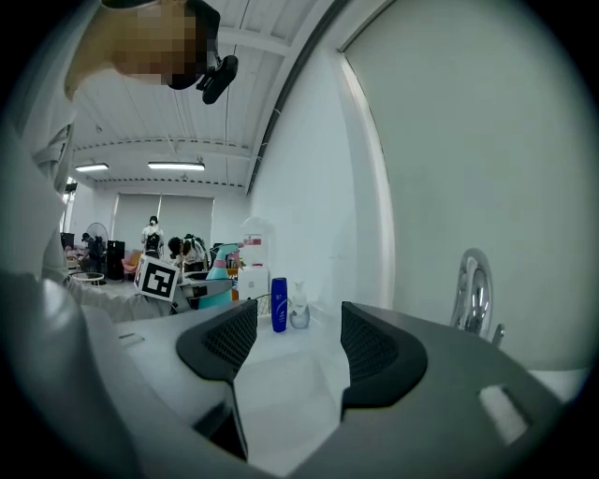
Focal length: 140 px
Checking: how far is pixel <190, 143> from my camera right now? approximately 1.86 meters
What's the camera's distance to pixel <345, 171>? approximately 0.45 meters
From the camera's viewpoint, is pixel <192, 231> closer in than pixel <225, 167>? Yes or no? no
